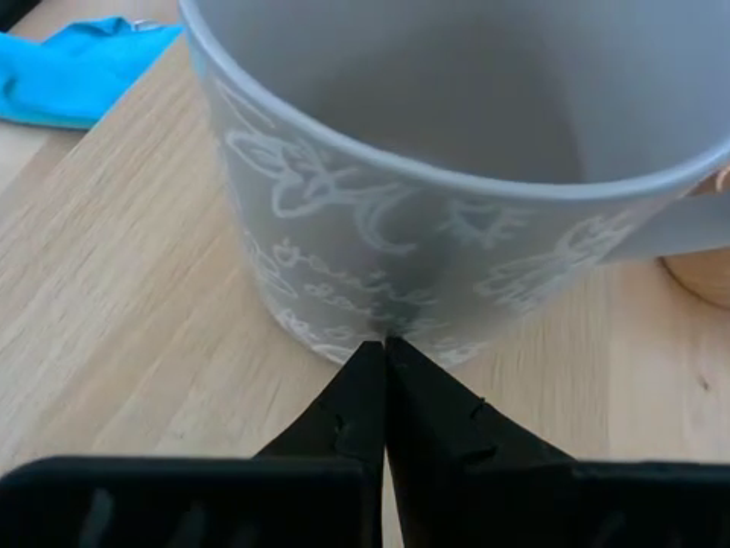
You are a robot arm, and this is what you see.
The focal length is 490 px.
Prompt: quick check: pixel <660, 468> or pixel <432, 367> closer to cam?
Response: Pixel <660, 468>

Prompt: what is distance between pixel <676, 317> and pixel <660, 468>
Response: 373 millimeters

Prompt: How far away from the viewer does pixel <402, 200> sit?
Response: 68 millimeters

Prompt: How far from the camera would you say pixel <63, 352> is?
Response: 132 millimeters

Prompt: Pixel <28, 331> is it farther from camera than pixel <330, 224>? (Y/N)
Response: Y

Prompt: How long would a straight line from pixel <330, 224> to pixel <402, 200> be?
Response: 15 millimeters

